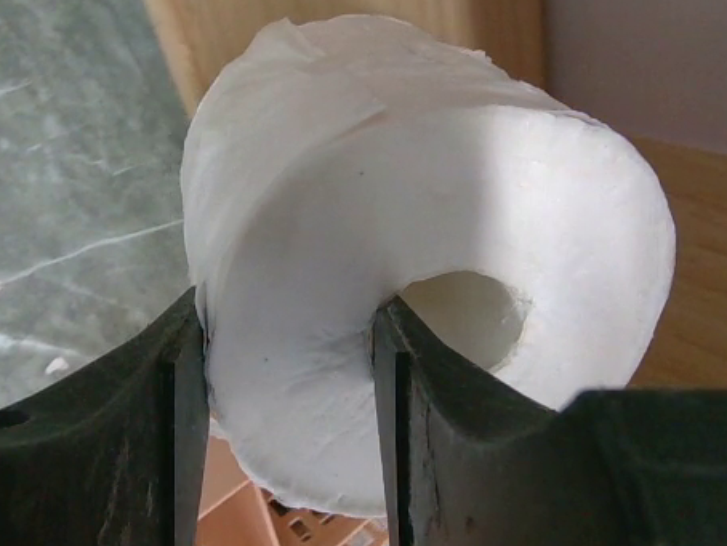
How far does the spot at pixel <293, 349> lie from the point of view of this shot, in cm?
13.0 centimetres

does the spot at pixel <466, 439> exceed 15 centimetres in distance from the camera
no

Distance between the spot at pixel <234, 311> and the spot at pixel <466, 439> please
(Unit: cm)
6.5 centimetres

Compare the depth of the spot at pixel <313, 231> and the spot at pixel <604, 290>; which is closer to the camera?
the spot at pixel <313, 231>

